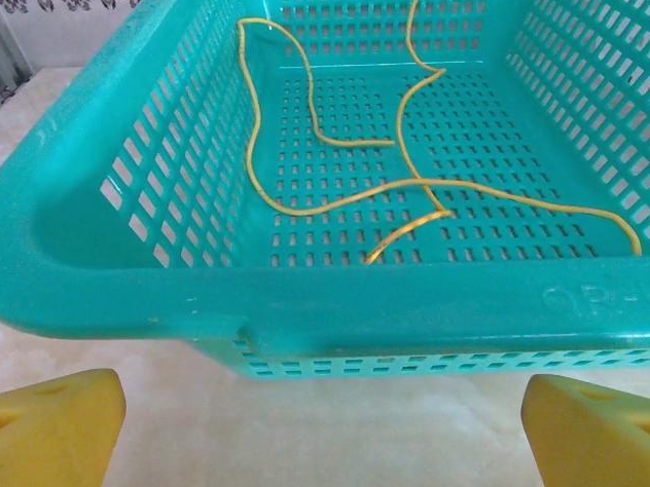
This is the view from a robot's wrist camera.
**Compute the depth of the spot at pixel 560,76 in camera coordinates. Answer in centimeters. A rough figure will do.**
27 centimetres.

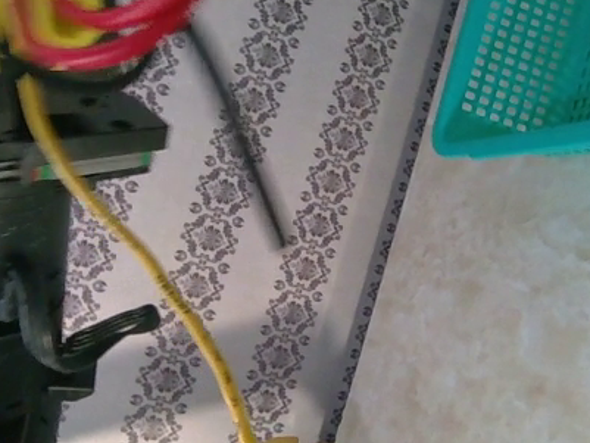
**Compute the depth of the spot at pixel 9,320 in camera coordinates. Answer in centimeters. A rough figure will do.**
19 centimetres.

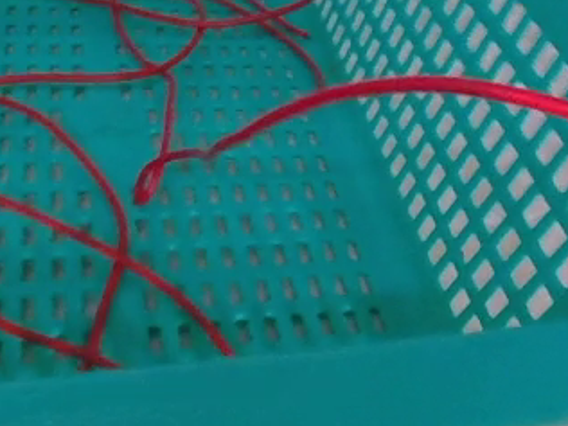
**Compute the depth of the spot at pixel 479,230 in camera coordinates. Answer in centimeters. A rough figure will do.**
21 centimetres.

